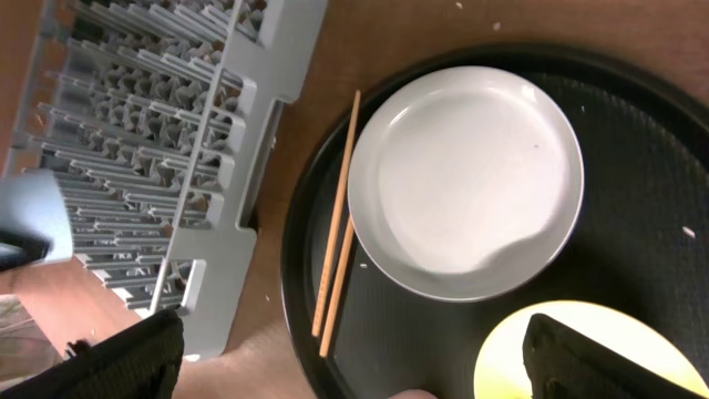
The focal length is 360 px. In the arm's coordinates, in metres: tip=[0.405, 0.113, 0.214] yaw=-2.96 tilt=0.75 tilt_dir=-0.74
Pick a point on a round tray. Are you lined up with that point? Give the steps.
Round tray: at (628, 266)
Where the gripper would land if lowered vertically: (486, 277)
Gap right in the picture ≈ 0.089 m
Gap up in the picture ≈ 0.010 m
Picture right, in the arm's axes = (cos(yaw), sin(yaw)) = (cos(-2.96), sin(-2.96)) = (-0.984, -0.181)
Picture up, in the arm's axes = (-sin(yaw), cos(yaw)) = (0.181, -0.984)
Move = gap right · picture right + gap up · picture up = 0.089 · (-0.984, -0.181) + 0.010 · (0.181, -0.984) = (-0.086, -0.026) m
New position = tip + move = (0.405, 0.113) + (-0.086, -0.026) = (0.319, 0.087) m
Length of the move = √((-0.086)² + (-0.026)²) = 0.090 m
Lined up (within 0.02 m)? 0.090 ≥ 0.02, so no
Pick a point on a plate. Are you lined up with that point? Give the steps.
Plate: at (466, 192)
Where the gripper would land if lowered vertically: (486, 277)
Gap right in the picture ≈ -0.015 m
Gap up in the picture ≈ 0.068 m
Picture right, in the arm's axes = (cos(yaw), sin(yaw)) = (cos(-2.96), sin(-2.96)) = (-0.984, -0.181)
Picture up, in the arm's axes = (-sin(yaw), cos(yaw)) = (0.181, -0.984)
Move = gap right · picture right + gap up · picture up = -0.015 · (-0.984, -0.181) + 0.068 · (0.181, -0.984) = (0.027, -0.064) m
New position = tip + move = (0.405, 0.113) + (0.027, -0.064) = (0.432, 0.049) m
Length of the move = √(0.027² + (-0.064)²) = 0.069 m
Lined up (within 0.02 m)? 0.069 ≥ 0.02, so no
